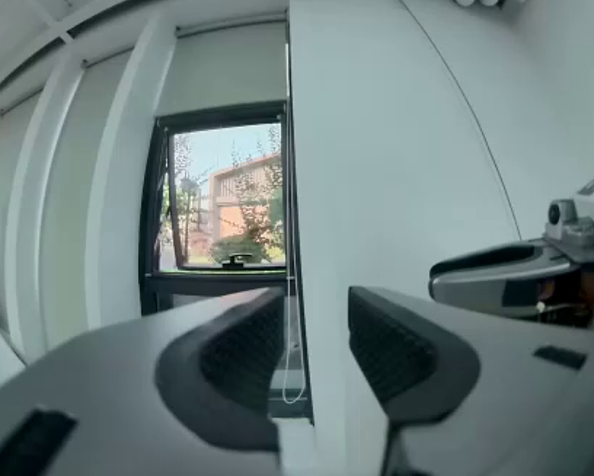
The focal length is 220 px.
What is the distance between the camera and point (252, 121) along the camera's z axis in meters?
0.99

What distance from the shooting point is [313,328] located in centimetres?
63.4

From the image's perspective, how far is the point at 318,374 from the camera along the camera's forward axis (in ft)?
2.07

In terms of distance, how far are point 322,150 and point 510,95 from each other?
970 millimetres

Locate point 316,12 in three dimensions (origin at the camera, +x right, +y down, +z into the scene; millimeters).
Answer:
(75, -1042, 679)

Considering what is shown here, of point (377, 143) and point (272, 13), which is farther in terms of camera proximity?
point (272, 13)

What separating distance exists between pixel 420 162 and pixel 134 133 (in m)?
1.23

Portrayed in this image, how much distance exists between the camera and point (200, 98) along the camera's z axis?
916mm

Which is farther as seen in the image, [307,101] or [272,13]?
[272,13]

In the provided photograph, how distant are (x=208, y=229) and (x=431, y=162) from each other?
3.612 ft

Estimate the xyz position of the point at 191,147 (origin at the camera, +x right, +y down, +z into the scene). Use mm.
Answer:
(-604, -480, 1100)

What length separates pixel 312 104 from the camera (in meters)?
0.67

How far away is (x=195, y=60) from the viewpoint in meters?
0.93

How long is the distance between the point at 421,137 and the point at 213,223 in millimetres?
1069

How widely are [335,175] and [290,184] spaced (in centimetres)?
32.2

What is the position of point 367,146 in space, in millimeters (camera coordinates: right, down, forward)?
(234, -296, 652)

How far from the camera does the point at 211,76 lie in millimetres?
917

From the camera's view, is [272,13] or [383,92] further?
[272,13]

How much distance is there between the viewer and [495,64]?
605 millimetres

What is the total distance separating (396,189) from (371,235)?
168 millimetres

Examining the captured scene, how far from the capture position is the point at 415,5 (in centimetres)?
64.4
